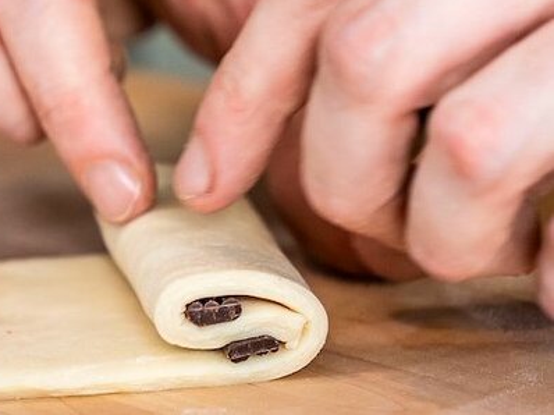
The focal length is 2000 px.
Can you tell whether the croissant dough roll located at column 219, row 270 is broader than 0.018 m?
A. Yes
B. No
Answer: A
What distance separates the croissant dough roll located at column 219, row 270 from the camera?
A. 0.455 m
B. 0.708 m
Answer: A
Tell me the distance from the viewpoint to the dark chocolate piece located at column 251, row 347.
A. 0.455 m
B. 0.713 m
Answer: A
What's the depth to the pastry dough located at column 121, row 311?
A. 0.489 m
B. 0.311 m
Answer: A
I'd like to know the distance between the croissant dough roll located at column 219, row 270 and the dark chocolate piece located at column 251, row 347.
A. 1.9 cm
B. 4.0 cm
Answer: A
